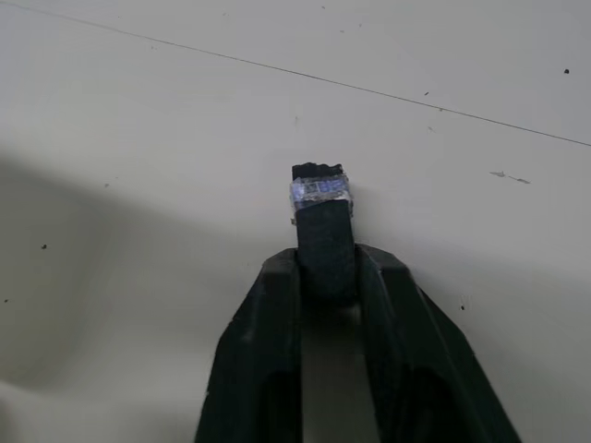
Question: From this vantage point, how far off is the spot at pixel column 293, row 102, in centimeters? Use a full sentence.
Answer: Along the camera's viewing axis, the spot at pixel column 293, row 102 is 13.4 centimeters out.

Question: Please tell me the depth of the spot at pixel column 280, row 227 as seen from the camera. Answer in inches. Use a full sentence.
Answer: Looking through the camera, the spot at pixel column 280, row 227 is about 4.4 inches away.

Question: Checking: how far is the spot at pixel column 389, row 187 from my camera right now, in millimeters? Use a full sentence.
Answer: In this image, the depth of the spot at pixel column 389, row 187 is roughly 114 millimeters.

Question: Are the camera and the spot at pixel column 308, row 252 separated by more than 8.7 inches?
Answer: no

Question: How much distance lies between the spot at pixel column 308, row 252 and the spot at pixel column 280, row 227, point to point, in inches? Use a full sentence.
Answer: The actual distance between the spot at pixel column 308, row 252 and the spot at pixel column 280, row 227 is close to 0.9 inches.

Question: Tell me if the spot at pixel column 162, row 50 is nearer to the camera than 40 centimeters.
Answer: yes

